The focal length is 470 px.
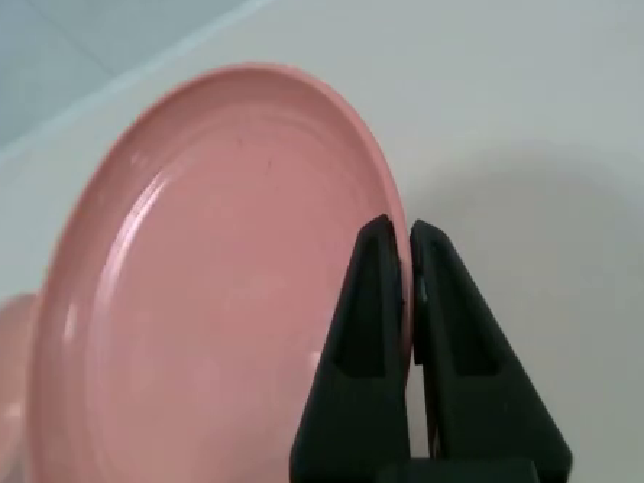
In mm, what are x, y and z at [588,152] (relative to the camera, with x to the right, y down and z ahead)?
(116, -39, 196)

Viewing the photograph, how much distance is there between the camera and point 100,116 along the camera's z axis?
538 millimetres

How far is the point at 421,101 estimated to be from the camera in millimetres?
270

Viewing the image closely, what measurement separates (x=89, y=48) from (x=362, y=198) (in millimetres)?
666

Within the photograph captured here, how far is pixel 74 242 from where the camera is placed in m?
0.20

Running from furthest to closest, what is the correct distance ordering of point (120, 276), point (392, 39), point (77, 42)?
point (77, 42) > point (392, 39) > point (120, 276)

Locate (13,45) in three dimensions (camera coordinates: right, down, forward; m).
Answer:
(-0.410, -0.263, 0.680)

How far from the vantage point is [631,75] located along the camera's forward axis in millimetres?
202

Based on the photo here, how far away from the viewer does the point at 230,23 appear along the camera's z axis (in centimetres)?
47.3

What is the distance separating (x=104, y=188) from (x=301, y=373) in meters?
0.11

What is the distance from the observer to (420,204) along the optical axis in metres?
0.23

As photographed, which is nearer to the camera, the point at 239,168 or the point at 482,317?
the point at 482,317

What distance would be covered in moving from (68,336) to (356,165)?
13.3 centimetres

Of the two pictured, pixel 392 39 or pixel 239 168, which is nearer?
pixel 239 168

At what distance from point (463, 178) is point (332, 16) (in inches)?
8.53

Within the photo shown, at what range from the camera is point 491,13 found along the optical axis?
276 millimetres

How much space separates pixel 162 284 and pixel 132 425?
0.05 m

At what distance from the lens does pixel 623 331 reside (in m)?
0.15

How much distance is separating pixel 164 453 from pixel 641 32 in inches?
10.59

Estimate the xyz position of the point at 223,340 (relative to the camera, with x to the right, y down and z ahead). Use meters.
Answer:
(-0.032, 0.033, 0.162)

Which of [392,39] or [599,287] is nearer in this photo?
[599,287]

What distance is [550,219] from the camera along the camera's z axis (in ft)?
0.63

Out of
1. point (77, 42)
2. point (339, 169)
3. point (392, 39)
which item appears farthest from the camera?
point (77, 42)
